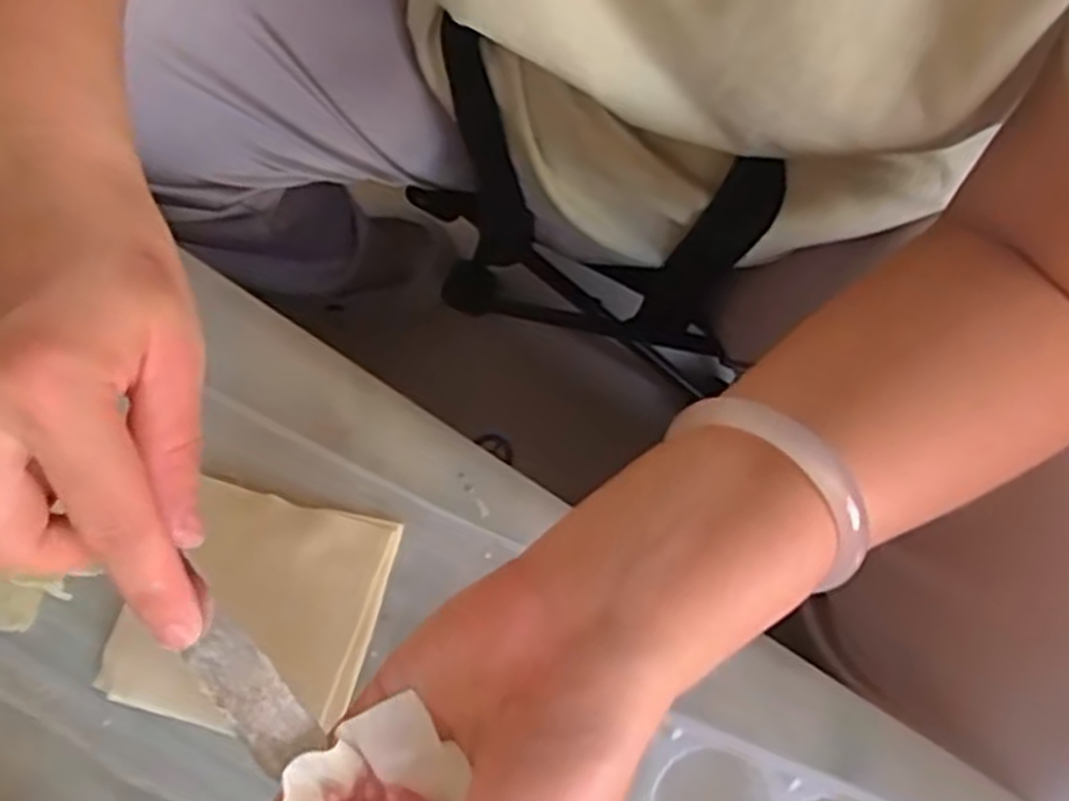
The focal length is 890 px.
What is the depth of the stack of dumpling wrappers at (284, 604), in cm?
33.6
